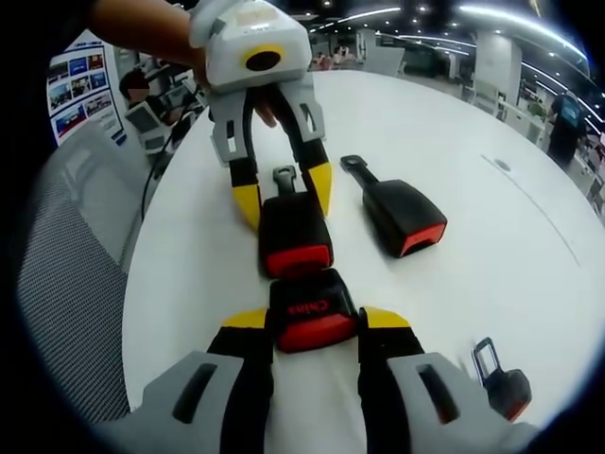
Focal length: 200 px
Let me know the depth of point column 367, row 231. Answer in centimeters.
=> About 16.8cm
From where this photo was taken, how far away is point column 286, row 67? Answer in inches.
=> About 4.1in
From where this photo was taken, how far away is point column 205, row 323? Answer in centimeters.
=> About 12.1cm
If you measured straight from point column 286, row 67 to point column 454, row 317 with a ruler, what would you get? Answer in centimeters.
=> About 20.9cm
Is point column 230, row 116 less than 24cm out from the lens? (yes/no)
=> Yes
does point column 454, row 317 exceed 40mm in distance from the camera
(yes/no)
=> Yes
